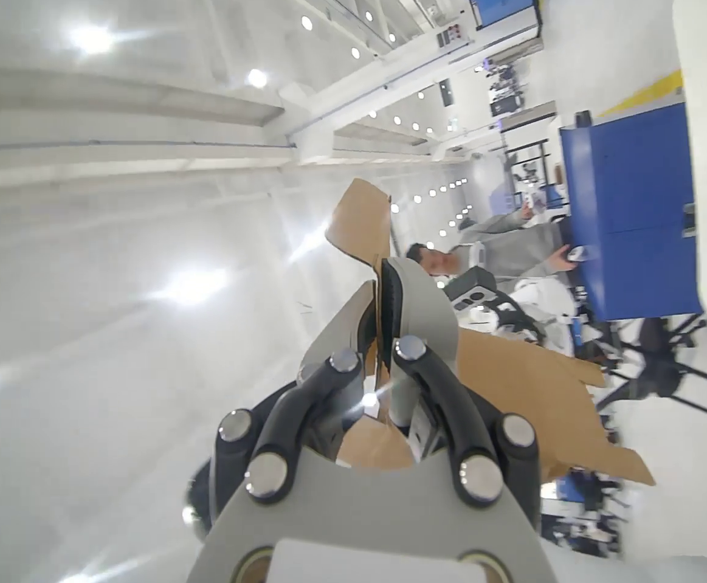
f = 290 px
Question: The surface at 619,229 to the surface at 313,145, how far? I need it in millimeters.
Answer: It comes to 4195 mm.

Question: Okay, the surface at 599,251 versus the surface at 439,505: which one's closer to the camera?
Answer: The surface at 439,505 is the nearer one.

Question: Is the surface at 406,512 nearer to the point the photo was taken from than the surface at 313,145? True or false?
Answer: true

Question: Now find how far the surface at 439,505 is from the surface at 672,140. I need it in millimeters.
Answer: Straight line: 1085 mm.

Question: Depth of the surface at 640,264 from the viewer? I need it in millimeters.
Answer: 798 mm from the camera.

